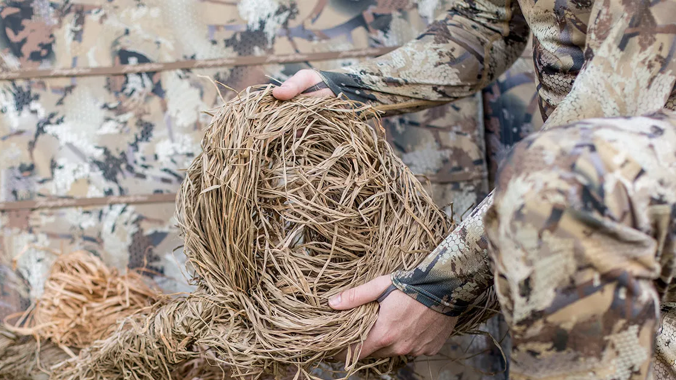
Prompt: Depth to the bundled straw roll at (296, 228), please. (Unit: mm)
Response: 1400 millimetres, roughly.

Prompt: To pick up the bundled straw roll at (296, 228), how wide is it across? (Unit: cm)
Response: I'd say 36.5 centimetres.

